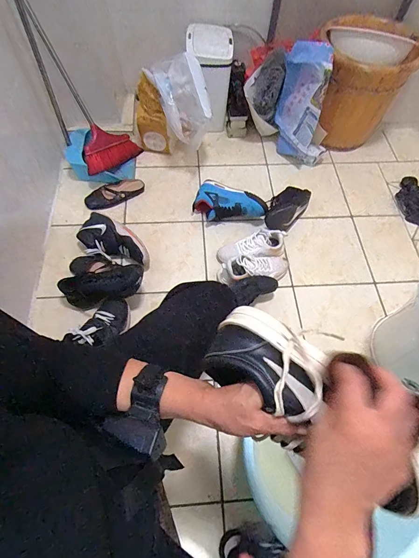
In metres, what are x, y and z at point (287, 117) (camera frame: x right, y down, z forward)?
(0.322, -0.666, 1.268)

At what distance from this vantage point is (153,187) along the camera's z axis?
1.324m

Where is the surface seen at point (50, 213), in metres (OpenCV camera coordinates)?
(-0.626, -0.260, 1.213)

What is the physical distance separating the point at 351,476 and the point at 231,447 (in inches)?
26.75

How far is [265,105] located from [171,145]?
43.9cm

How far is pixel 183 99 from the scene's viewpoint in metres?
1.124

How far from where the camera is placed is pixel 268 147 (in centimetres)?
140.5

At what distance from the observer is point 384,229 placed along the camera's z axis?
3.934 feet

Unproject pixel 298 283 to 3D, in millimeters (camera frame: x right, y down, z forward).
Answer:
(319, 18, 1103)

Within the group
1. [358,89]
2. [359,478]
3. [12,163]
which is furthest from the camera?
[358,89]

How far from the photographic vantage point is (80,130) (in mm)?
1246

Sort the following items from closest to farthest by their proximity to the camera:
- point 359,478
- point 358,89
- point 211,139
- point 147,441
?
point 359,478, point 147,441, point 358,89, point 211,139

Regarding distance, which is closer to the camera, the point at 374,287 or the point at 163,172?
the point at 374,287

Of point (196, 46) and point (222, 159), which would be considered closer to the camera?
point (196, 46)

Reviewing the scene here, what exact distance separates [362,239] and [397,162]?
1.593 ft

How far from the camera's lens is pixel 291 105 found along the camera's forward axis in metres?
1.229

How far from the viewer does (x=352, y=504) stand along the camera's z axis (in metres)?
0.248

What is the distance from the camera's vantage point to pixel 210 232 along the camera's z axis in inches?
46.55

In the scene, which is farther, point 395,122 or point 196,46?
point 395,122

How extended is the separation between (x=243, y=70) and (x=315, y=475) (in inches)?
57.99

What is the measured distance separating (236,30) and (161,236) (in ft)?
2.825

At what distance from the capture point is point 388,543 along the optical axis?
0.639 metres

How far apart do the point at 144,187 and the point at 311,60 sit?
74.8 cm
